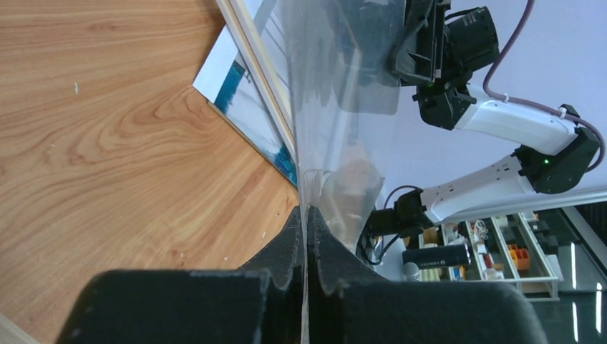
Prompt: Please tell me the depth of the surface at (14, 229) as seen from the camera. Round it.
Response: 15 cm

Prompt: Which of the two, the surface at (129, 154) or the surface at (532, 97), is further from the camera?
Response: The surface at (532, 97)

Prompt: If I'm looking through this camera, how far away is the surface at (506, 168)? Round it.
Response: 58 cm

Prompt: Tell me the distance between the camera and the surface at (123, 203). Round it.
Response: 21 cm

